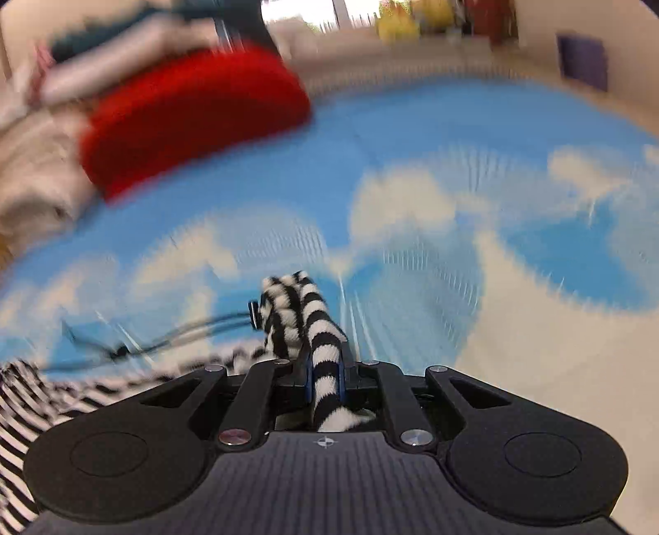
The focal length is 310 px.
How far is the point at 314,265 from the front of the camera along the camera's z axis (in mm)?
291

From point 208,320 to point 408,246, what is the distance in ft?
0.650

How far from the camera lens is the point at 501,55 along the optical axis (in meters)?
0.838

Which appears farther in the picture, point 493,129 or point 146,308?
point 493,129

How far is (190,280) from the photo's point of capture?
12.68 inches

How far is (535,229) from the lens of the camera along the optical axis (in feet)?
0.831

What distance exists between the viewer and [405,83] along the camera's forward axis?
814 mm

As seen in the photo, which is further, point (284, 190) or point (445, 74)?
point (445, 74)

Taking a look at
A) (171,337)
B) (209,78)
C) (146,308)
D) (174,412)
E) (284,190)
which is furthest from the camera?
(209,78)

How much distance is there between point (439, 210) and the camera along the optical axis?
0.306m

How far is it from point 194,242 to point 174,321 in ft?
0.452

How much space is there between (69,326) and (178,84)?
0.488 m

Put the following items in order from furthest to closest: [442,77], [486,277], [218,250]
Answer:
[442,77], [218,250], [486,277]

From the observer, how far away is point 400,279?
25.1cm

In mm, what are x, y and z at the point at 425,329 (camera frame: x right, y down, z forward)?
(70, 38, 211)

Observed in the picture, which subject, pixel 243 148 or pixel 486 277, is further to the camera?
pixel 243 148

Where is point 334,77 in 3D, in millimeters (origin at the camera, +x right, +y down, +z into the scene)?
(25, -693, 912)

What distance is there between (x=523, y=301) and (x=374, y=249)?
0.472 feet

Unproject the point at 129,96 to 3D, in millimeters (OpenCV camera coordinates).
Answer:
(-436, -398, 487)

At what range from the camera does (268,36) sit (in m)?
0.616

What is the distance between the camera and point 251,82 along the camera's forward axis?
0.520 m

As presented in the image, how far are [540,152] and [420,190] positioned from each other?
231 mm

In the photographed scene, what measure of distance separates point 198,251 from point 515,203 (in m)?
0.381
